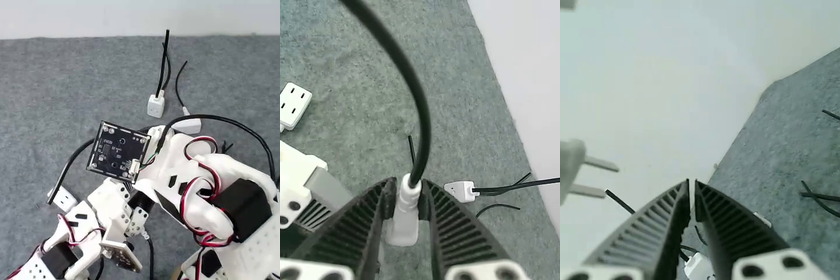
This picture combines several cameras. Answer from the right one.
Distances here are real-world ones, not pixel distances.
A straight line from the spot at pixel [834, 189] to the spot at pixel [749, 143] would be 30cm long.
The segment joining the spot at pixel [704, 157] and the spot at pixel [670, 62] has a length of 24cm.
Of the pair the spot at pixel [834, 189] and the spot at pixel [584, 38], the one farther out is the spot at pixel [584, 38].
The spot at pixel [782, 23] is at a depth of 62cm.
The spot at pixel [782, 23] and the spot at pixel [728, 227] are 63cm apart.
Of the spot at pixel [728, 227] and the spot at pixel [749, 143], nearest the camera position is the spot at pixel [728, 227].
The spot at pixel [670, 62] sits 63cm from the camera.
